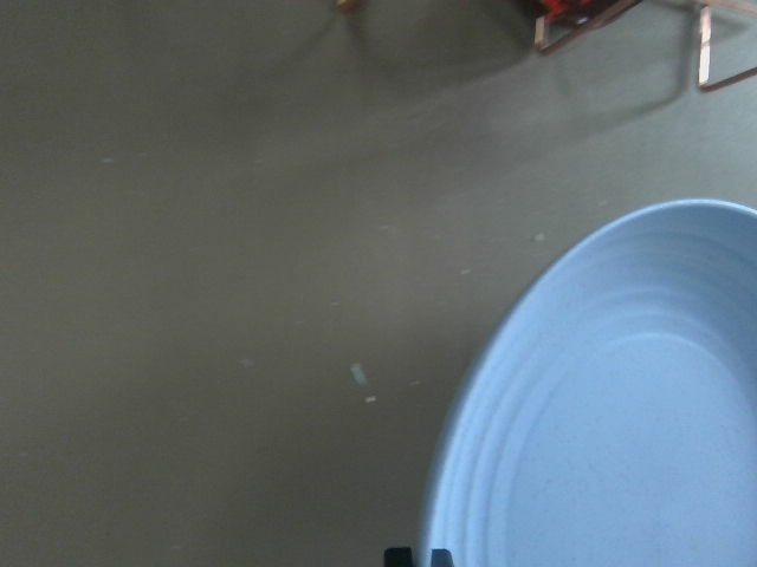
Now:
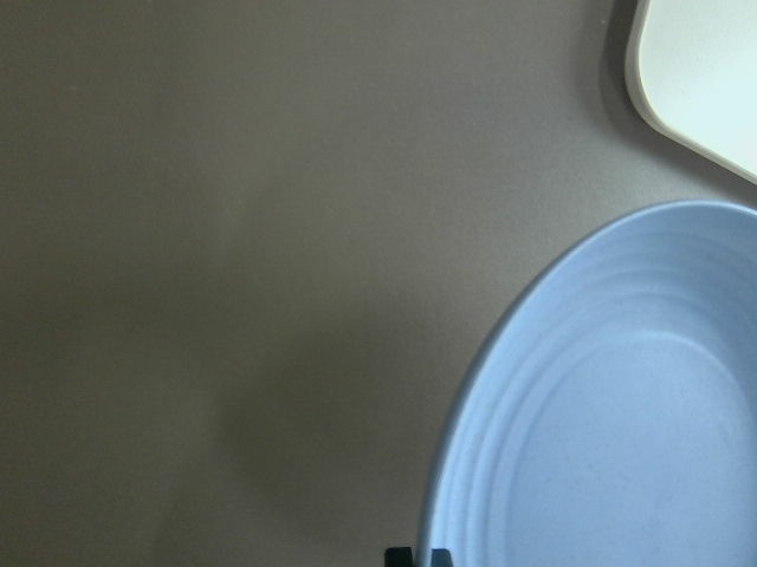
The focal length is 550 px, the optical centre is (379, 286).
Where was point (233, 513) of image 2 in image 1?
out of view
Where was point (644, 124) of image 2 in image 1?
out of view
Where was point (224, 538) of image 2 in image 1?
out of view
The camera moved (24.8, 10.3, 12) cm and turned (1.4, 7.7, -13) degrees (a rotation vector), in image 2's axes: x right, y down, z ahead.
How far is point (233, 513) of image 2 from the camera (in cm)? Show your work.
Match in image 1: out of view, so can't triangulate
Estimated depth ≈ 21.0 cm
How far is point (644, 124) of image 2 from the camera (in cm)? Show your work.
Match in image 1: out of view, so can't triangulate
Estimated depth ≈ 28.5 cm
